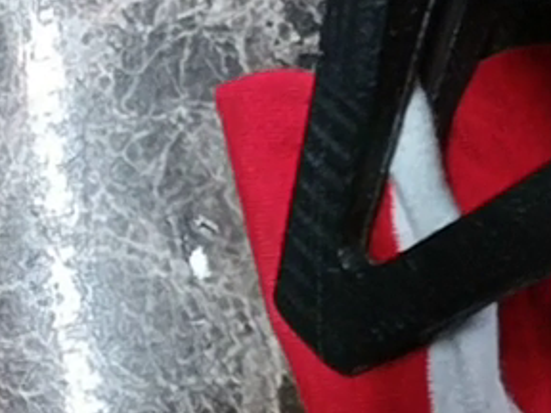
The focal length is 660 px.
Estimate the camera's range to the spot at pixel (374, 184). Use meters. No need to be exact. approx. 0.08 m
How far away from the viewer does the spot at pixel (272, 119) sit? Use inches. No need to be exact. approx. 4 in
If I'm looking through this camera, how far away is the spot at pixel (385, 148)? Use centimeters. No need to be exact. approx. 8 cm
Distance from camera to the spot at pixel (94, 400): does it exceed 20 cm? no
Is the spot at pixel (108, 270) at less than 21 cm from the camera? yes
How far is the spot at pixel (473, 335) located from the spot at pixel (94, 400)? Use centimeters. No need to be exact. approx. 6 cm
